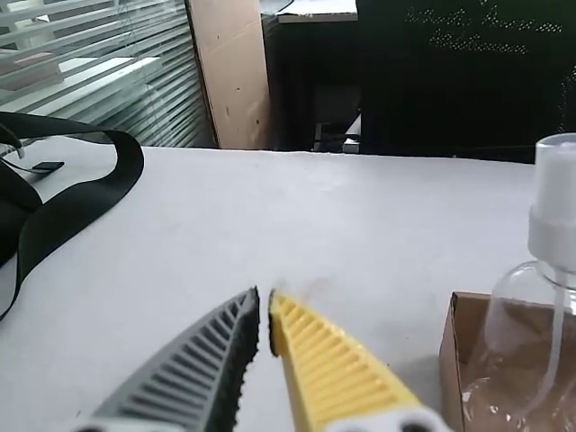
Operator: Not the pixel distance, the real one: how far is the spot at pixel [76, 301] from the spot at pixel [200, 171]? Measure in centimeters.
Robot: 14.3 centimeters
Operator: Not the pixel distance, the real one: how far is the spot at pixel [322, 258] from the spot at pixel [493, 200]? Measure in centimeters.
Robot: 14.8 centimeters
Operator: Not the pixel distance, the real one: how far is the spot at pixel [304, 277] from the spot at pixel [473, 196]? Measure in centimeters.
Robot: 15.6 centimeters
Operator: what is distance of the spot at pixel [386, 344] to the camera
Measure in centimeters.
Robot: 22.4 centimeters
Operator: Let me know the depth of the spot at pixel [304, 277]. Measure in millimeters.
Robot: 261 millimeters
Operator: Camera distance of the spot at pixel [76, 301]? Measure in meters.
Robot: 0.249 meters
